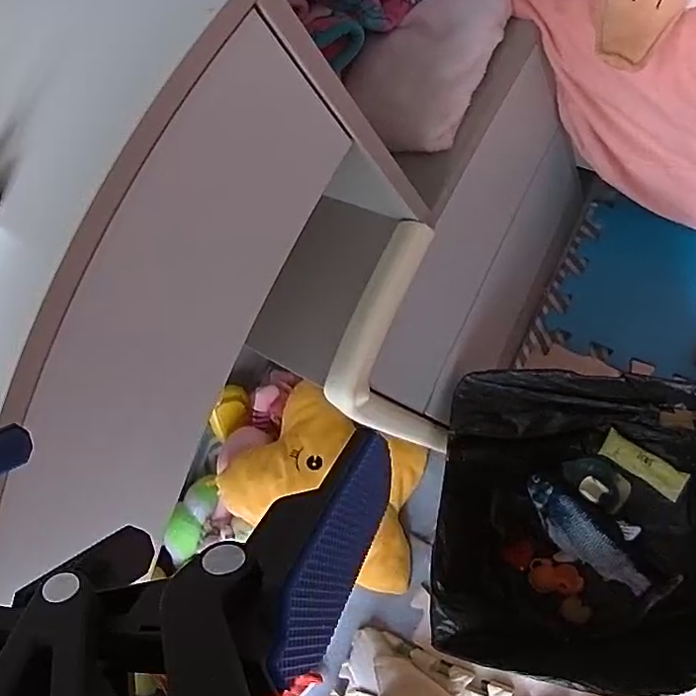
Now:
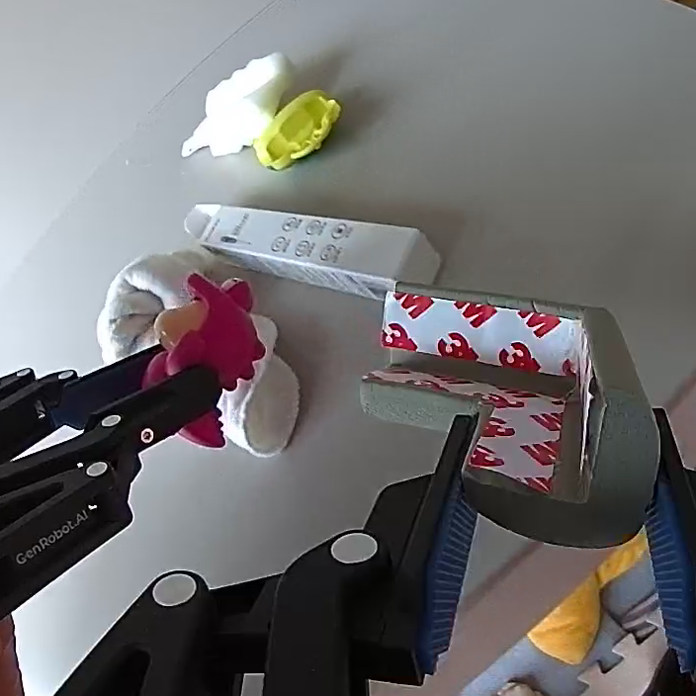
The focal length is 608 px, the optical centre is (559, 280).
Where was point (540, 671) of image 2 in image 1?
[379, 611]
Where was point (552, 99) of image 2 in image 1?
[62, 73]
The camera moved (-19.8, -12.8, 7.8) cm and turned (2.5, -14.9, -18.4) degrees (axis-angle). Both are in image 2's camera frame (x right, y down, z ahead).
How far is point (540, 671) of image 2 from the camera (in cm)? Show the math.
Same point in image 1: (379, 611)
Lens distortion: too large to triangulate
Depth ≈ 81.3 cm
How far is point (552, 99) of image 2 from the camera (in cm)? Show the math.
Same point in image 1: (62, 73)
Lens distortion: too large to triangulate
Depth ≈ 30.8 cm
